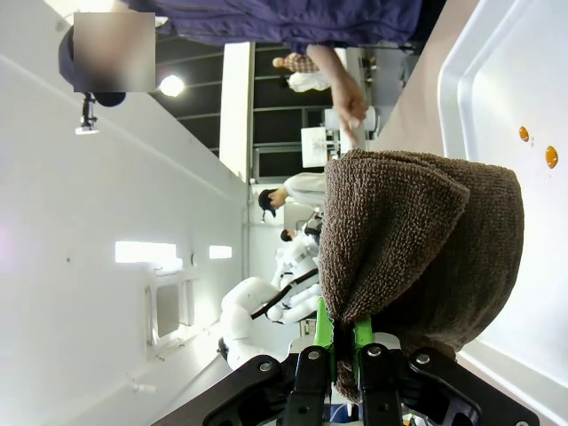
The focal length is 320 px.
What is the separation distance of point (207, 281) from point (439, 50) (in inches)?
155.79

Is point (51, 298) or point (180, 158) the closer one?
point (51, 298)

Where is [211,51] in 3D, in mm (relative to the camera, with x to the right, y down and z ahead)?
(-1364, -3448, 5836)

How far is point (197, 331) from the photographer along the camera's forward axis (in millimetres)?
3649

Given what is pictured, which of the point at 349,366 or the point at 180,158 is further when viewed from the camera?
the point at 180,158

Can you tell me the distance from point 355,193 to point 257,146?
6142mm

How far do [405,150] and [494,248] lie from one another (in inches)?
22.87

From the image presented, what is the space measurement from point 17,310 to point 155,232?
5.386 ft

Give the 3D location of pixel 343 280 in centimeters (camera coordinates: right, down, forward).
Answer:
(2.3, 2.0, 11.3)

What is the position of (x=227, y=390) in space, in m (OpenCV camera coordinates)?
(-0.015, 0.050, 0.087)

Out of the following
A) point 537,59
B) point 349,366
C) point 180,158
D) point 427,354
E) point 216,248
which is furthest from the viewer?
point 216,248

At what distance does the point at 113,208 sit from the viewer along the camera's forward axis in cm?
224.1

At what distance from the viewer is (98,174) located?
206.5cm

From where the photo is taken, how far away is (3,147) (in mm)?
1214

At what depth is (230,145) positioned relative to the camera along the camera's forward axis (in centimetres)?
574.9

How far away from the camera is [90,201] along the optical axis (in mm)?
1987

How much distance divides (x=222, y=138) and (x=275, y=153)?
3.418 ft

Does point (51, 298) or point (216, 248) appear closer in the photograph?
point (51, 298)

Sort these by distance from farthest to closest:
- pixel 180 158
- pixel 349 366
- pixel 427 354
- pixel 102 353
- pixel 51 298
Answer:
pixel 180 158 → pixel 102 353 → pixel 51 298 → pixel 349 366 → pixel 427 354

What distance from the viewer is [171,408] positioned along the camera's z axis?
2.811m

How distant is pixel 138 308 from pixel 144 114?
1.696m

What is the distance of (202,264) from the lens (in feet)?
12.890

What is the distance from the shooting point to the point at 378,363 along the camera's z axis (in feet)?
0.302
